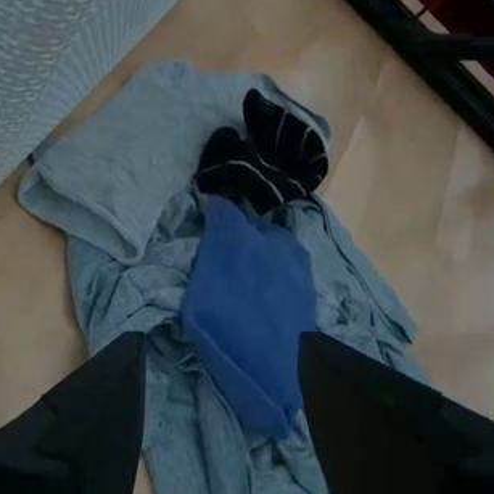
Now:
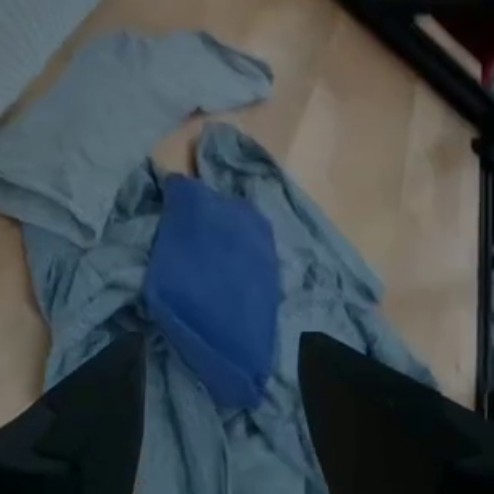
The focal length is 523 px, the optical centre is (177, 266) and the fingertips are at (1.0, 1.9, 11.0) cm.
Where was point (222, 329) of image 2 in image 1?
[255, 355]
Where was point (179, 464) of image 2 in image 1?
[203, 487]
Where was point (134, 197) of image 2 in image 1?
[176, 218]
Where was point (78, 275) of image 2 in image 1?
[118, 291]
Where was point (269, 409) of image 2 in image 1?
[296, 441]
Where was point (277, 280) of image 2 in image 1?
[312, 312]
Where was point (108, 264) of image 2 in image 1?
[149, 283]
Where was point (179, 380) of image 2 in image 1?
[209, 403]
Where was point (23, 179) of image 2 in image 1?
[73, 192]
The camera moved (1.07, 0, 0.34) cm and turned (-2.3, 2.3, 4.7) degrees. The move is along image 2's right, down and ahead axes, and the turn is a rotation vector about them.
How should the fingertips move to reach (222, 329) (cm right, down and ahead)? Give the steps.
Same point in image 1: (255, 355)
Lens distortion: small, but there's too little parallax to triangulate reliably
Depth by eye ≈ 28.4 cm
Right of the camera = (x - centre x) · depth / focal length = (222 - 177) · 28.4 / 523 = 2.4 cm
Down from the camera = (y - centre y) · depth / focal length = (329 - 266) · 28.4 / 523 = 3.4 cm
From the fingertips = (right, down, depth) - fingertips = (2.4, 3.4, 28.4) - (1.0, 1.9, 11.0) = (1.4, 1.5, 17.4) cm
Is that point where the fingertips would close? no
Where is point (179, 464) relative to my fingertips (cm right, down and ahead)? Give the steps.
Same point in image 1: (203, 487)
Lens distortion: small
With the camera's turn undone = (203, 487) rotated by (2.3, -2.3, -4.7) degrees = (199, 460)
Parallax in x = 199 - 179 = 20 px
Pixels from centre = 199 - 177 = 22 px
Depth = (focal length · move right - pixels from centre · move ahead) / parallax = (523 · 1.07 - 22 · 0.34) / 20 = (559.61 - 7.48) / 20 = 552.13 / 20 = 27.6 cm
Right of the camera = (x - centre x) · depth / focal length = (179 - 177) · 27.6 / 523 = 0.1 cm
Down from the camera = (y - centre y) · depth / focal length = (464 - 266) · 27.6 / 523 = 10.4 cm
From the fingertips = (right, down, depth) - fingertips = (0.1, 10.4, 27.6) - (1.0, 1.9, 11.0) = (-0.9, 8.5, 16.6) cm
Is that point where the fingertips would close? no
